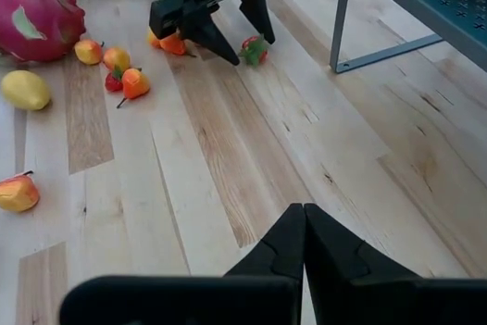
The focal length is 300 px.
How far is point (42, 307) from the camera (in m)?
0.233
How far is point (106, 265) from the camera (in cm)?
25.0
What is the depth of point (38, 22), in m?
0.360
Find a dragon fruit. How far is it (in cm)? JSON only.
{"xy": [35, 23], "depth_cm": 35.9}
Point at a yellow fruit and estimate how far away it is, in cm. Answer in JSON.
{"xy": [25, 88], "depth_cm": 33.7}
